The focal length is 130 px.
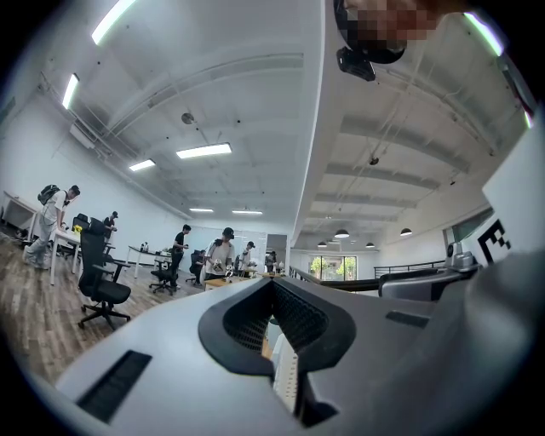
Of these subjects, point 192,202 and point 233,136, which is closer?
point 233,136

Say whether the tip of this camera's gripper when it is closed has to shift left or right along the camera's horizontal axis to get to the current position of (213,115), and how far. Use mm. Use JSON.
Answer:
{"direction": "left", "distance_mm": 1245}

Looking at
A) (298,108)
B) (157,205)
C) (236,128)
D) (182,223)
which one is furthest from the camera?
(182,223)

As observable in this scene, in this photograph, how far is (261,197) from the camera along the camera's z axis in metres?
5.443

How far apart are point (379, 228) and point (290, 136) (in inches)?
286.18

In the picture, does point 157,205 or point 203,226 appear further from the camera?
point 203,226

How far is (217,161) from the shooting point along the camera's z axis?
3.432 m

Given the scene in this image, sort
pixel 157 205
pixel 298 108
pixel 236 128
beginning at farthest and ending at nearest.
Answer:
1. pixel 157 205
2. pixel 236 128
3. pixel 298 108

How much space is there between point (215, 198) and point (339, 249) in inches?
258.14

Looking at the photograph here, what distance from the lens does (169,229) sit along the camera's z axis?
5072mm

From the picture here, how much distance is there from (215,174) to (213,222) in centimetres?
279.6

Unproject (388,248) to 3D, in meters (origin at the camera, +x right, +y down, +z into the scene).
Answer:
(6.604, 1.849, 5.756)

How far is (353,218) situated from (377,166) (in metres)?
3.319

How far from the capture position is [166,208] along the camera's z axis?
4926mm

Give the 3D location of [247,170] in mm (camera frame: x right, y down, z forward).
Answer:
(-799, -1428, 3897)

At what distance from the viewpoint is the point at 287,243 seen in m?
5.666

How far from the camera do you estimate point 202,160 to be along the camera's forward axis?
11.520 ft

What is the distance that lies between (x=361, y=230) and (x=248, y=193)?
6.244 metres

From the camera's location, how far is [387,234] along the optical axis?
5.868 m

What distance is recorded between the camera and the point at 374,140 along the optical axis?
7.418ft

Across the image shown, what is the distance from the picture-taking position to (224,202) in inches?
248.54

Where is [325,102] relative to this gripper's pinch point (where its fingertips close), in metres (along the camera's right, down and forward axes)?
(0.369, -0.862, 0.592)

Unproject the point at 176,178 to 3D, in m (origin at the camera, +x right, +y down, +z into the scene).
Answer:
(-3.814, -1.492, 4.322)

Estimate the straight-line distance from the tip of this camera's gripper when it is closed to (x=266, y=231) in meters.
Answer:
5.844

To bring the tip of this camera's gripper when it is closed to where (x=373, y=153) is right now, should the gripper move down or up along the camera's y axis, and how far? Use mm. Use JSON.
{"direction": "up", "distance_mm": 1243}

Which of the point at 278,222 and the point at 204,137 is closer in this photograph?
the point at 204,137

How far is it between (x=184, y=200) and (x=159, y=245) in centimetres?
239.3
